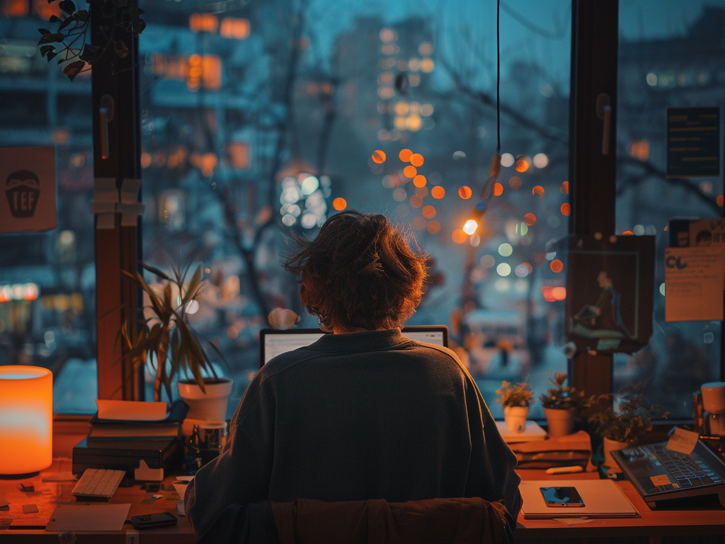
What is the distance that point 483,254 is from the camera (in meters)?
2.67

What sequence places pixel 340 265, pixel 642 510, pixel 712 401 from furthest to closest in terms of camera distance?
pixel 712 401
pixel 642 510
pixel 340 265

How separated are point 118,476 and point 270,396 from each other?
42.2 inches

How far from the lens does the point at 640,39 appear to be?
8.64 feet

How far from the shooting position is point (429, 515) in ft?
4.39

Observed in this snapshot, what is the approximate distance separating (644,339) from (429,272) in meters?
0.85

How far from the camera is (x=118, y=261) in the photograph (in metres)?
2.58

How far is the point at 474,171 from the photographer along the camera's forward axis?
2652mm

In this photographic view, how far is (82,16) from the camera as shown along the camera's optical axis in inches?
84.7

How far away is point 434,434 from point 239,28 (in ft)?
5.91

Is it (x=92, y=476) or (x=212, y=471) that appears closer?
(x=212, y=471)

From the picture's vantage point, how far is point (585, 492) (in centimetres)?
216

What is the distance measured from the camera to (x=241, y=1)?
2.58 metres

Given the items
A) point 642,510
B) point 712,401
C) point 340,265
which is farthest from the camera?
point 712,401

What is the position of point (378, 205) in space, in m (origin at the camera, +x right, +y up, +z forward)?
(0.06, 0.25, 2.66)

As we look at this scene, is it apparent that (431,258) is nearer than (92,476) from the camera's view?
No

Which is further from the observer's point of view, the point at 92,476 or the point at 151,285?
the point at 151,285

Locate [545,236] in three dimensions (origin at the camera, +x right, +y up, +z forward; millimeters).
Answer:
(691, 134, 2671)

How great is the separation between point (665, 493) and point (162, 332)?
1680 millimetres

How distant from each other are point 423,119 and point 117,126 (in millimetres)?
1122

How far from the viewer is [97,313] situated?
102 inches

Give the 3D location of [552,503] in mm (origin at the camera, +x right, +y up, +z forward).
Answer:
(555, -676, 2063)

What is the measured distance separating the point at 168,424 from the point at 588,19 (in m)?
2.07
